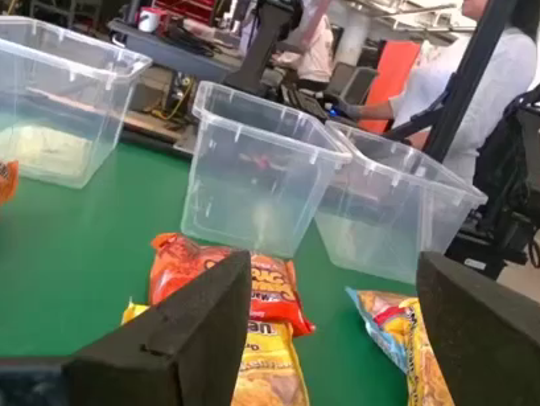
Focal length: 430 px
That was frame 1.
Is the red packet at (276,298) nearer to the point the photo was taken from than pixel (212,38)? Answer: yes
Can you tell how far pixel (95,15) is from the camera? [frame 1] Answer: 583.2cm
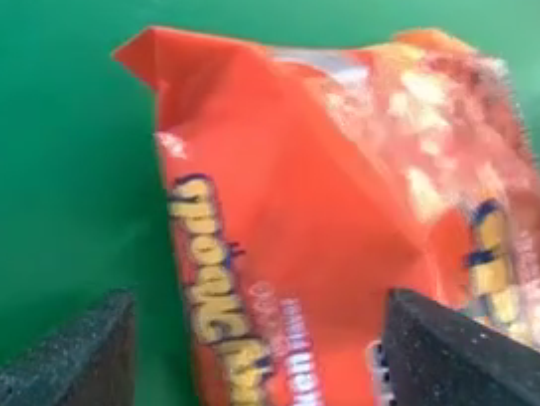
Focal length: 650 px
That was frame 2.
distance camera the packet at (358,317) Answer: 11.1cm
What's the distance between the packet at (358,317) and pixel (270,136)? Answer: 3.4cm
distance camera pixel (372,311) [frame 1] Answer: 42.1cm
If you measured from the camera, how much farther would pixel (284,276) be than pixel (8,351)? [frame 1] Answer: 13.0cm
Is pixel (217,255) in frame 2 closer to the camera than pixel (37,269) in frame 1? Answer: yes
